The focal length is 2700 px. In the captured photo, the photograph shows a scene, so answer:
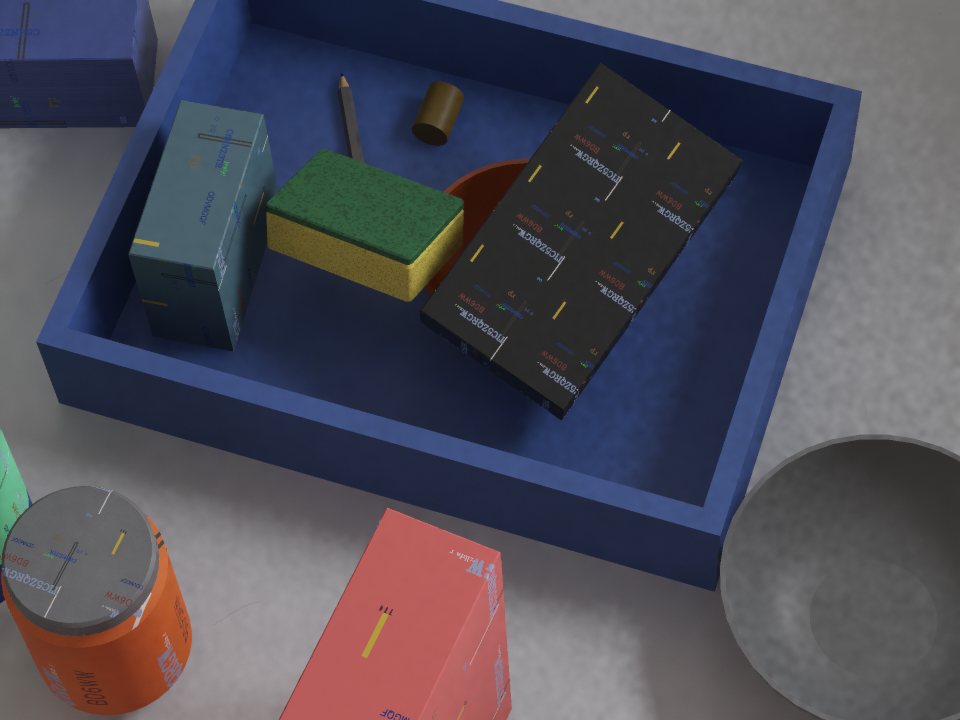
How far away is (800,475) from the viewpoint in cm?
149.7

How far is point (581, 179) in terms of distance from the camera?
1.523 m

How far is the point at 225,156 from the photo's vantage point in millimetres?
1544

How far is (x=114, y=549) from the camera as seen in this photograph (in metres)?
1.403

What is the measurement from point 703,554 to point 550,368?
134 millimetres

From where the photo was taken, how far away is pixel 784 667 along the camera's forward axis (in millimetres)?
1471

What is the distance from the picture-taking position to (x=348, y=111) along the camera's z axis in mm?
1662

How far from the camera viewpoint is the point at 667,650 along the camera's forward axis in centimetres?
149.7

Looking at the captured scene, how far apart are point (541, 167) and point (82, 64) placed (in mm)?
296

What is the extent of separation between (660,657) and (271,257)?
345mm

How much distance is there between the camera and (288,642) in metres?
1.508

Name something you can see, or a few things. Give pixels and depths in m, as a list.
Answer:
- box (205, 225): 1.523 m
- sponge (365, 224): 1.531 m

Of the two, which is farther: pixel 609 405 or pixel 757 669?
pixel 609 405

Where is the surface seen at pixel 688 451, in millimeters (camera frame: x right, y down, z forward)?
(120, 53, 1552)

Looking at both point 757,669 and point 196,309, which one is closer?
point 757,669

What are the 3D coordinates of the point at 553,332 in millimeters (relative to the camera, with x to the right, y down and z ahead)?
(41, -15, 1507)

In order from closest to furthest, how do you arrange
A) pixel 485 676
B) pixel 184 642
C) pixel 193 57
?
pixel 485 676 < pixel 184 642 < pixel 193 57

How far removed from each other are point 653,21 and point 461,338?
304mm
